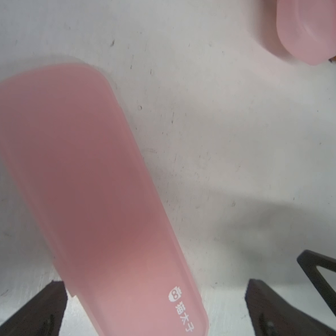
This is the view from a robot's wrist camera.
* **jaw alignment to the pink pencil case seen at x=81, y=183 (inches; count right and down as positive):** -1.8, -0.8
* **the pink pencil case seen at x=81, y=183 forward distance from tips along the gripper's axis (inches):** 2.2
